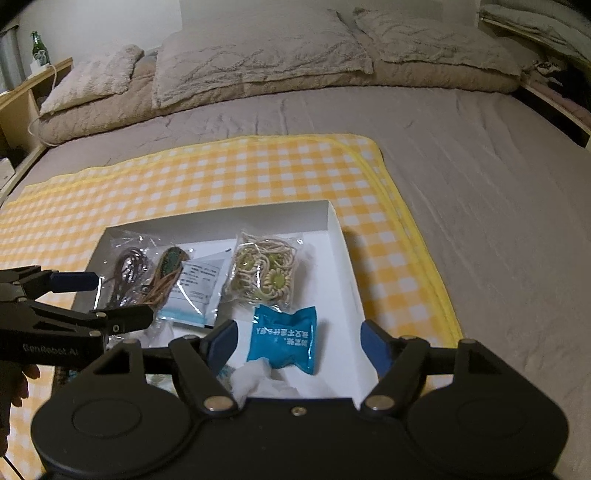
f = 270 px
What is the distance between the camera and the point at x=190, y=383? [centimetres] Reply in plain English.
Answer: The point at x=190, y=383 sits 6.2 cm from the camera.
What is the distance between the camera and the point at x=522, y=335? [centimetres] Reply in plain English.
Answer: The point at x=522, y=335 sits 23.8 cm from the camera.
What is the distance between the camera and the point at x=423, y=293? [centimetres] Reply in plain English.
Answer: The point at x=423, y=293 sits 28.8 cm from the camera.
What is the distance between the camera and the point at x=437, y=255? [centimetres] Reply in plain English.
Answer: The point at x=437, y=255 sits 32.5 cm from the camera.
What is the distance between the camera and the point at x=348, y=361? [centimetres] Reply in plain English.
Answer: The point at x=348, y=361 sits 24.6 cm from the camera.
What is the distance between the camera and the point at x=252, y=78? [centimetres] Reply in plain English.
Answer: The point at x=252, y=78 sits 67.7 cm from the camera.
